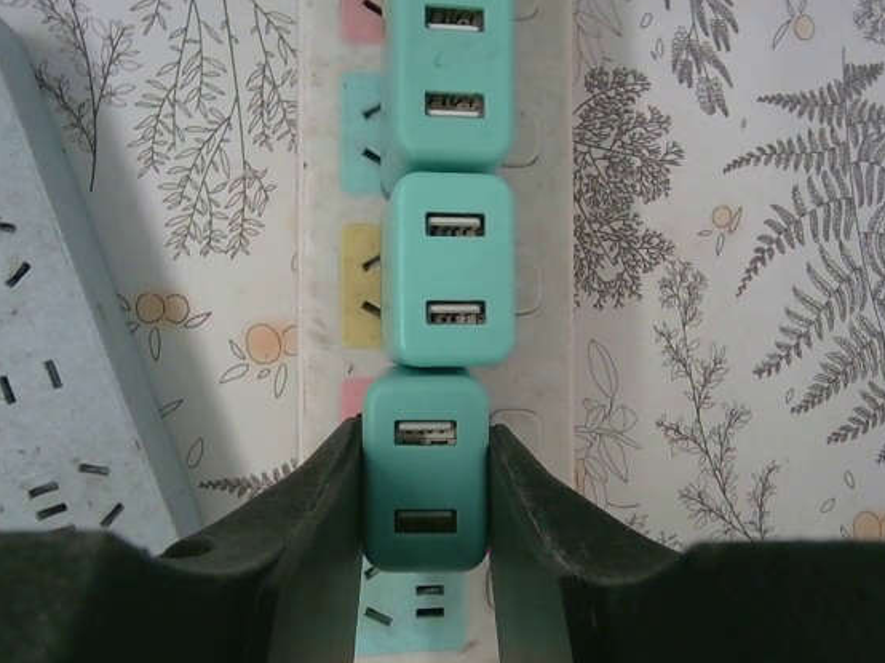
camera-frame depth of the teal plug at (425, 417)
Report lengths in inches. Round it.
The z-distance from the camera to the teal plug at (425, 417) is 5 inches.
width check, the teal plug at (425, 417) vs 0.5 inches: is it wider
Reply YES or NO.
YES
